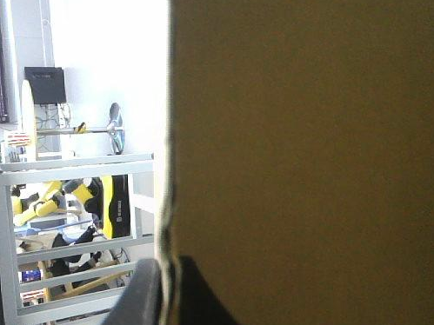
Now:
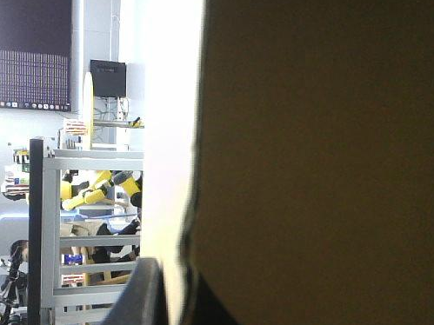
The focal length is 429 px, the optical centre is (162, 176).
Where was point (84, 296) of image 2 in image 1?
[49, 312]
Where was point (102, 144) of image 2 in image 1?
[47, 153]
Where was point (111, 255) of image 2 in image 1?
[70, 265]
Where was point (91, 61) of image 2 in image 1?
[26, 68]
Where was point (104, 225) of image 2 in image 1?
[59, 236]
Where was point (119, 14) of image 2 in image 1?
[49, 18]
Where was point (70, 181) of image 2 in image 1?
[18, 195]
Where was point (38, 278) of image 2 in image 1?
out of view
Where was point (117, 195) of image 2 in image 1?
[69, 204]
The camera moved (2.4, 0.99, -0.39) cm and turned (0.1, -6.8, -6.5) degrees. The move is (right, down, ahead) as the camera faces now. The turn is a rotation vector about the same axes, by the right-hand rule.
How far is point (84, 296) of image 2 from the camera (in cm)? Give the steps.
In image 1: (49, 312)
Lens distortion: small
Without the rotation = (49, 312) rotated by (-0.1, 6.8, 6.5) degrees = (88, 299)
Shift in x = 88 − 84 = 4 px, too small to triangulate
Estimated depth ≈ 197.6 cm
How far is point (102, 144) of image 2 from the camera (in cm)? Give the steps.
In image 1: (47, 153)
Lens distortion: small
Without the rotation = (47, 153) rotated by (-0.1, 6.8, 6.5) degrees = (103, 145)
Shift in x = 103 − 102 = 1 px, too small to triangulate
Estimated depth ≈ 540.5 cm
